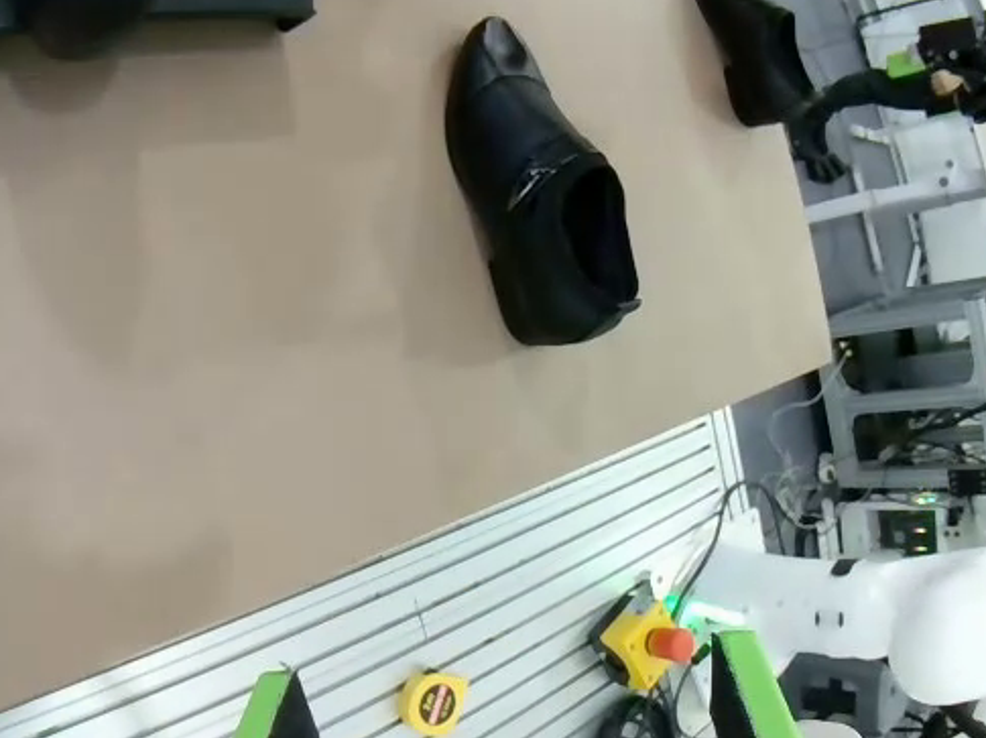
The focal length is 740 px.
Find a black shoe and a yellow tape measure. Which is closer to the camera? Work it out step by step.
Black shoe: at (543, 194), depth ≈ 48.7 cm
Yellow tape measure: at (429, 704), depth ≈ 66.0 cm
Depths: 48.7 < 66.0
Closer to the camera: black shoe
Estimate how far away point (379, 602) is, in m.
0.651
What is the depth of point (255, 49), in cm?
43.2
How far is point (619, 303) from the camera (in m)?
0.504
